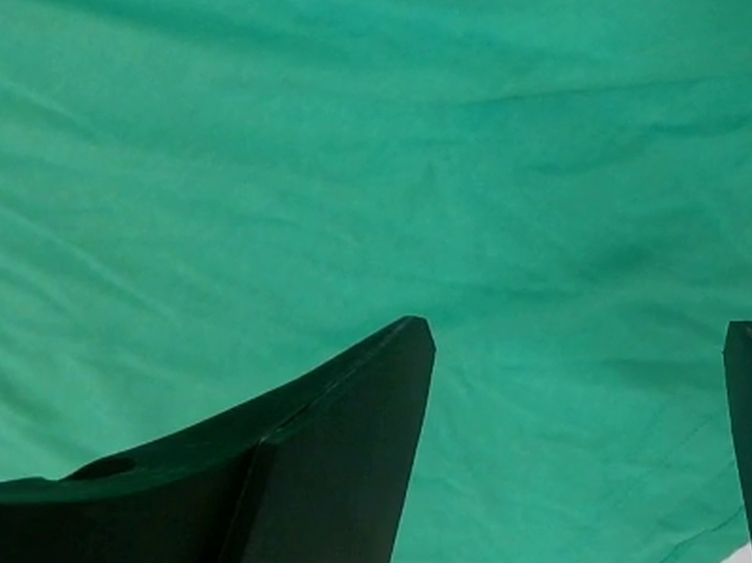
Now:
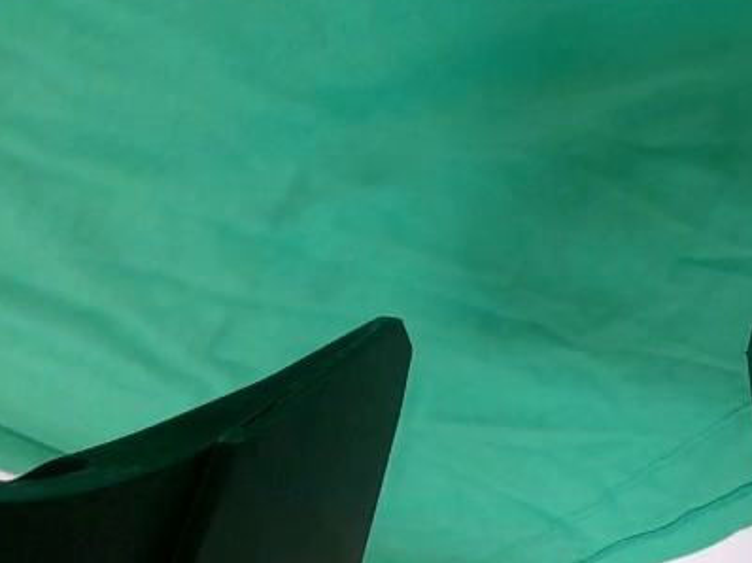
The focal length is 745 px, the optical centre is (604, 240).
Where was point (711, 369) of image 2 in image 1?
[560, 508]
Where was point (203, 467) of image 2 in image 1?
on the gripper
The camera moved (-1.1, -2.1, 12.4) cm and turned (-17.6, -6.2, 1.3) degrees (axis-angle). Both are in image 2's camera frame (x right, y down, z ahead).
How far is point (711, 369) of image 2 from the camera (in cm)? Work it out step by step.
Match in image 1: (560, 508)
Lens distortion: small
With the camera's turn undone = (560, 508) rotated by (17.6, 6.2, -1.3) degrees = (645, 268)
Parallax in y = 268 − 369 = -101 px
Pixels from centre = 268 − 240 = 28 px
Depth = (focal length × move down − pixels from centre × move ahead) ÷ parallax = (745 × (-2.1) − 28 × 12.4) ÷ (-101) = (-1564.5 − 347.2) ÷ (-101) = -1911.7 ÷ (-101) = 18.9 cm
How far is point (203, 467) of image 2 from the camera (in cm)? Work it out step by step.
Match in image 1: it moves with the camera, so can't triangulate
Estimated depth ≈ 7.7 cm
